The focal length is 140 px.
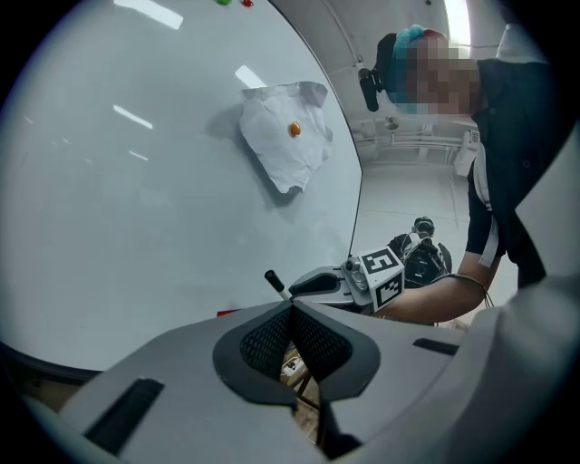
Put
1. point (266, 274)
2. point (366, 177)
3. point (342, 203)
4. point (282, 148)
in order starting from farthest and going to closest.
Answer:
1. point (366, 177)
2. point (342, 203)
3. point (282, 148)
4. point (266, 274)

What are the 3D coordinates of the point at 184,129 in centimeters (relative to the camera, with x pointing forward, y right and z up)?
(11.2, -12.2, 12.1)

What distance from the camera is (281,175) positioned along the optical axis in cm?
23.6

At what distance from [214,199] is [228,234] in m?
0.051

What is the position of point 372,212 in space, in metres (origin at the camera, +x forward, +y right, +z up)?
(2.108, 1.413, 0.350)

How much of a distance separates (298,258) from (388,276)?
0.202 m

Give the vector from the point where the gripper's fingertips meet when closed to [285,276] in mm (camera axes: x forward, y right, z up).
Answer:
(189, -17, -46)

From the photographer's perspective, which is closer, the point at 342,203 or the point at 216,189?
the point at 216,189

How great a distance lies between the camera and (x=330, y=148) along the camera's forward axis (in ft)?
1.148

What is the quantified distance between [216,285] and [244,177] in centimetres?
16.3

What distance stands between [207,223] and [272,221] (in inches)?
4.50

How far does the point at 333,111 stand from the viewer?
40.6cm

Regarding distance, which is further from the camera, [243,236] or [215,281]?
[243,236]

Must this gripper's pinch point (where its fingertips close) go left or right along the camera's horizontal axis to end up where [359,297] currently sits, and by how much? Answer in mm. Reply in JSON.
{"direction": "right", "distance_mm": 102}

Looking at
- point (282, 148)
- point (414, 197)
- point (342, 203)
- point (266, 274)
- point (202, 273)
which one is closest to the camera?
point (202, 273)

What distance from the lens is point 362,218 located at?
2.177m

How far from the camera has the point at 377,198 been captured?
2120mm

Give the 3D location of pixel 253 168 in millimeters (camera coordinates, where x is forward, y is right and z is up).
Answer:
(198, -57, 102)

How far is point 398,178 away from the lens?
6.490ft

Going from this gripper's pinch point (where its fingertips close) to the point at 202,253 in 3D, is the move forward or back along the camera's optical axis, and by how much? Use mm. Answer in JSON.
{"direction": "forward", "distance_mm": 45}

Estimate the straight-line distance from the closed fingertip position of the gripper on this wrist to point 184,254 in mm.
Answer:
138

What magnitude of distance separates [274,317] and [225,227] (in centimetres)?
13.8

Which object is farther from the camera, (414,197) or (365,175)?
(365,175)

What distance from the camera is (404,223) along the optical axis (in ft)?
5.832

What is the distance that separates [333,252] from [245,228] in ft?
1.384

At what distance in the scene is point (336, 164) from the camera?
0.456 meters

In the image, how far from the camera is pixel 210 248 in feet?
0.536
